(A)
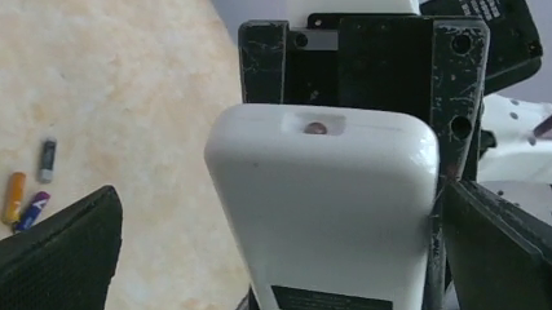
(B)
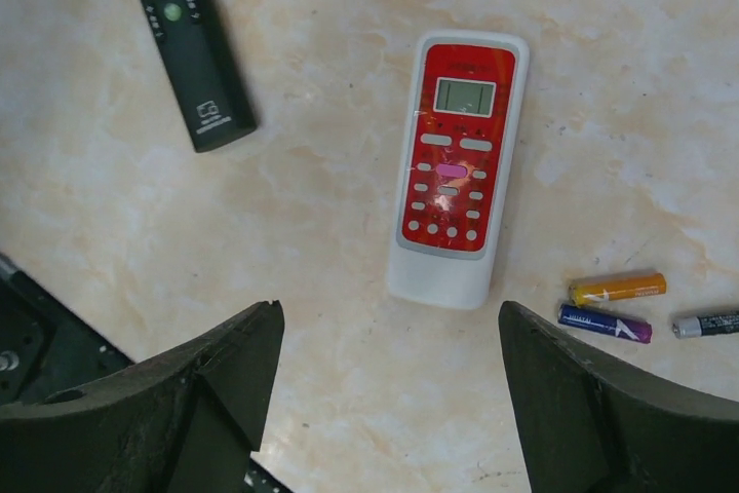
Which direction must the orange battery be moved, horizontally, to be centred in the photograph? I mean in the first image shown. right
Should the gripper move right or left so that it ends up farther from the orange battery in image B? left
